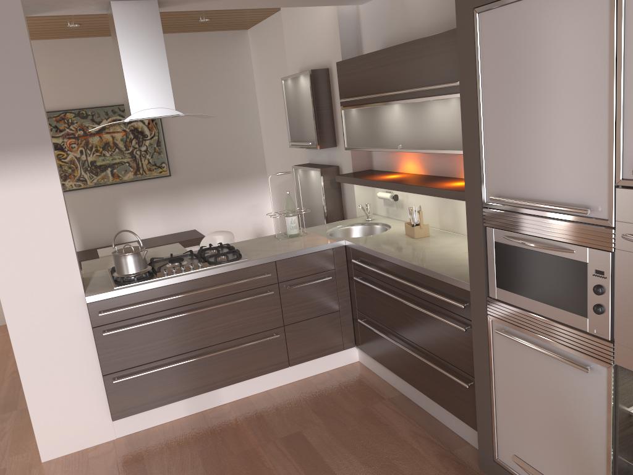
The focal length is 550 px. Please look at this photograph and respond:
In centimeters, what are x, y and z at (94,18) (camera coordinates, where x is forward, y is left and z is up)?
(459, 186, 183)

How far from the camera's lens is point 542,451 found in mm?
2209

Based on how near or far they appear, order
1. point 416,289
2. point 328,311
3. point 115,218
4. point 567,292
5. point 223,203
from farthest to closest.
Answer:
1. point 223,203
2. point 115,218
3. point 328,311
4. point 416,289
5. point 567,292

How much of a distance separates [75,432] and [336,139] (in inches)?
106

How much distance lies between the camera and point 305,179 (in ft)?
15.2

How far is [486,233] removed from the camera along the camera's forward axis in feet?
7.47

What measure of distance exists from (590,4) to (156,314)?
2559 mm

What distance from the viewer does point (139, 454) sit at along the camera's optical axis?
120 inches

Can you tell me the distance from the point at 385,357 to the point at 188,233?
3269mm

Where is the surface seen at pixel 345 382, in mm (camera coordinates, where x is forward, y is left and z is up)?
(3587, -188, -949)

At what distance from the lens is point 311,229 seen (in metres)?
4.00

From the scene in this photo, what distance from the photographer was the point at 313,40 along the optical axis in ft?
14.3

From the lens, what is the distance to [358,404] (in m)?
3.30

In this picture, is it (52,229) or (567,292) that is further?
(52,229)

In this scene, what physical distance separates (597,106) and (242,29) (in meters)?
5.02

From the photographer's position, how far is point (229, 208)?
6325 millimetres

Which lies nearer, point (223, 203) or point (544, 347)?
point (544, 347)

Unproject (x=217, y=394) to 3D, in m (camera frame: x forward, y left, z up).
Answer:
(3.46, 0.62, -0.99)

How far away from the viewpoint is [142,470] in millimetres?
2900

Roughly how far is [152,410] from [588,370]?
96.9 inches

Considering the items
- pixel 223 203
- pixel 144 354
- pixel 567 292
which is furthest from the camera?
pixel 223 203

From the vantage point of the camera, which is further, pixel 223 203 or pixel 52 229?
pixel 223 203

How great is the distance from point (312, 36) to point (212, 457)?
10.3 feet
